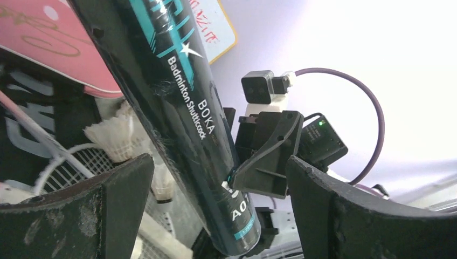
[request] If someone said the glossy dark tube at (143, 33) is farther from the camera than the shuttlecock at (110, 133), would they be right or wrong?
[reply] Wrong.
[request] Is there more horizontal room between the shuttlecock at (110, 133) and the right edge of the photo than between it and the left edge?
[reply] Yes.
